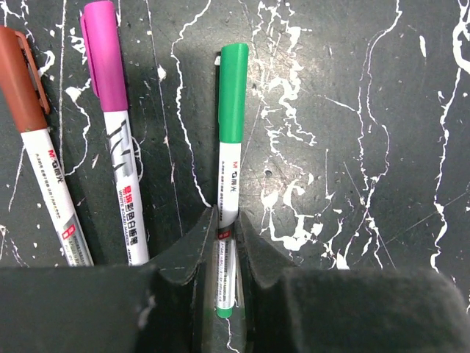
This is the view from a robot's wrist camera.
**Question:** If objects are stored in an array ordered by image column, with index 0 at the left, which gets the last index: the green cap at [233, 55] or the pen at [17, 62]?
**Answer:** the green cap

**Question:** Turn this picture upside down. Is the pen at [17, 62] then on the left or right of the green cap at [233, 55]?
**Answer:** right

